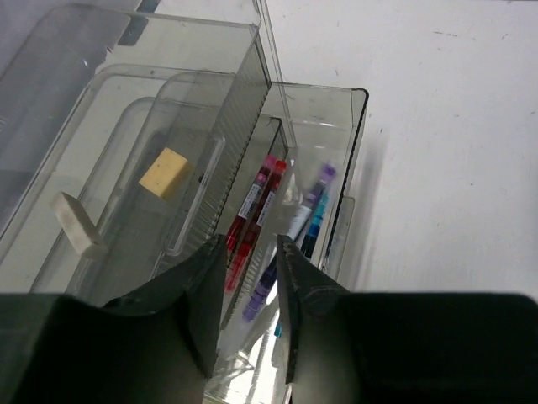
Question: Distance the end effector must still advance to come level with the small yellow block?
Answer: 7.8 cm

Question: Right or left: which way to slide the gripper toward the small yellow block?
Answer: left

